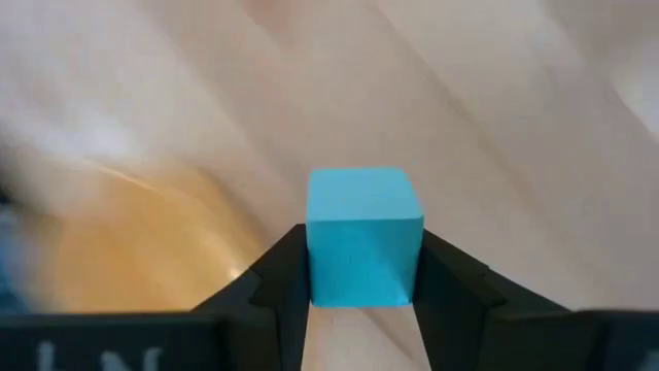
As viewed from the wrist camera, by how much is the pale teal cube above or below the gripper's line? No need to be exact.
Roughly 14 mm up.
